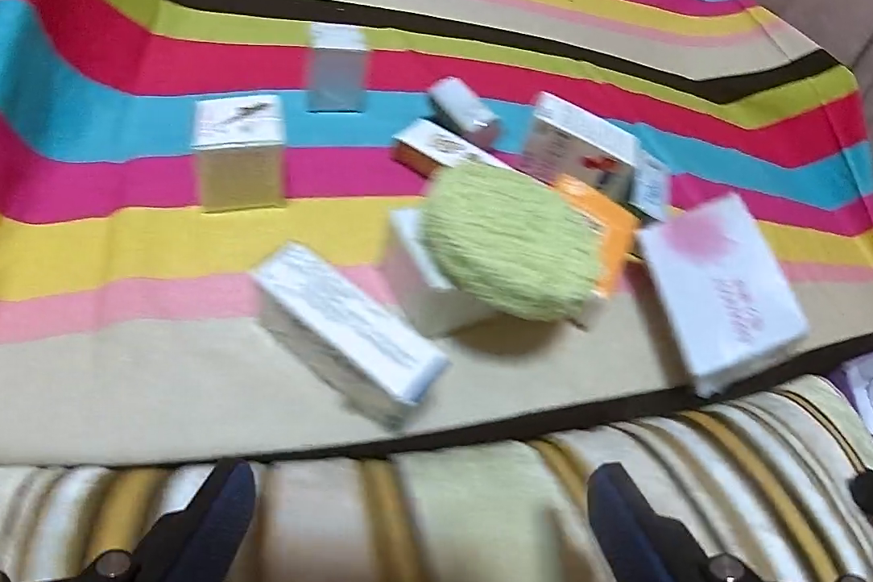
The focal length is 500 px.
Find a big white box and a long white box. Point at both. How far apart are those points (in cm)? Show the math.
Big white box: pixel (722, 293), depth ≈ 21.1 cm
Long white box: pixel (351, 334), depth ≈ 16.5 cm
Difference across the image ≈ 17.0 cm
Depth difference = 21.1 − 16.5 = 4.6 cm
Total distance = √(difference across the image² + depth difference²) = √(17.0² + 4.6²) = 17.6 cm
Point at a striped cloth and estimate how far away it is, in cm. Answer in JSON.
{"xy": [110, 343], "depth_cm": 17.3}
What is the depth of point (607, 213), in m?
0.24
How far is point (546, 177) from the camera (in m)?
0.28
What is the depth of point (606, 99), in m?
0.39
